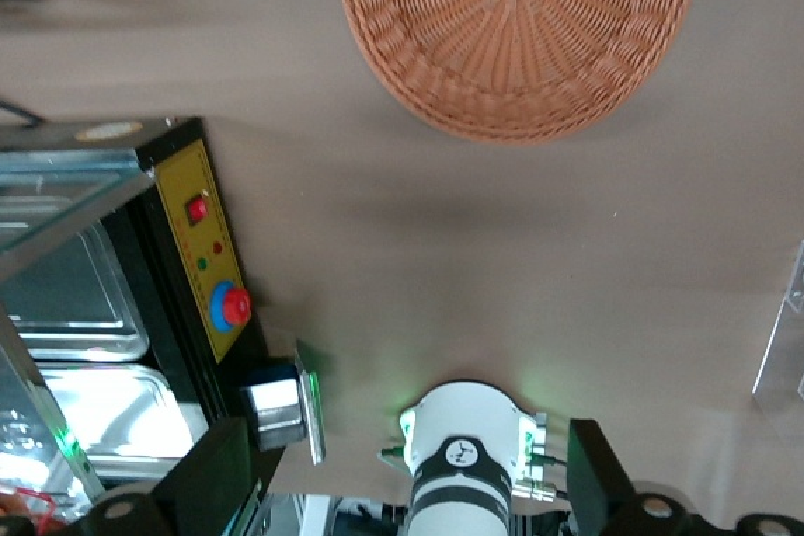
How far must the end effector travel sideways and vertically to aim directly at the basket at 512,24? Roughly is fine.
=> Right: 0.07 metres and up: 0.20 metres
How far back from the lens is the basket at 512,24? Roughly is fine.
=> 0.50 metres
